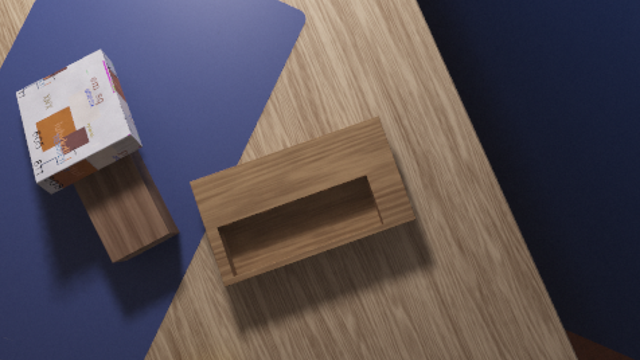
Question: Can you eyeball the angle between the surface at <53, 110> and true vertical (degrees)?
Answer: 63

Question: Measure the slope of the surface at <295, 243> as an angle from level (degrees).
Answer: 0

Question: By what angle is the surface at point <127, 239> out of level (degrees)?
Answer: 0

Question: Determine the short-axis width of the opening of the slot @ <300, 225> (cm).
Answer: 4.8

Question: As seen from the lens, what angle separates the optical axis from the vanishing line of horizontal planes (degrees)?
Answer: 85

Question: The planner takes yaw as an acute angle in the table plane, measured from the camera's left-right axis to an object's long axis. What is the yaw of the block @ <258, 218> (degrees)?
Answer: 19

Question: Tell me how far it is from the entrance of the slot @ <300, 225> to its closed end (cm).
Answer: 2.3

